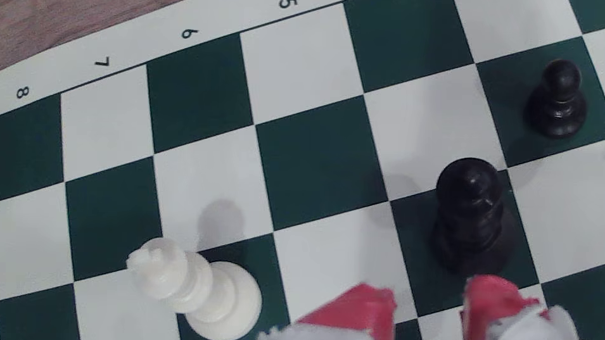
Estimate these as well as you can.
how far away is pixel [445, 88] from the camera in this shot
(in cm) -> 24.4 cm
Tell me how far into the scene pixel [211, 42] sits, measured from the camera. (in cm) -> 27.1 cm
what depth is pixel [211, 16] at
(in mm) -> 275 mm
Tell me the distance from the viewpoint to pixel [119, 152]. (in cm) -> 26.5 cm
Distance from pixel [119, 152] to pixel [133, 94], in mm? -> 22 mm
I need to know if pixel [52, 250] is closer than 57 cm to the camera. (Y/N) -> Y
